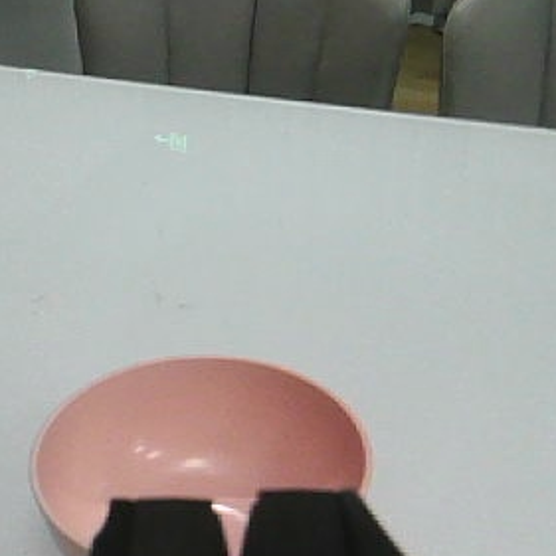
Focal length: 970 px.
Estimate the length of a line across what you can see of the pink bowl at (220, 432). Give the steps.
True span ≈ 13.3 cm
Edge pixels: (34, 461), (368, 457)
Apparent span = √((368 - 34)² + (461 - 457)²) = 334 px
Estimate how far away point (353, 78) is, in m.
1.273
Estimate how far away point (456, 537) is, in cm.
42.2
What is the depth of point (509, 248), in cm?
65.7
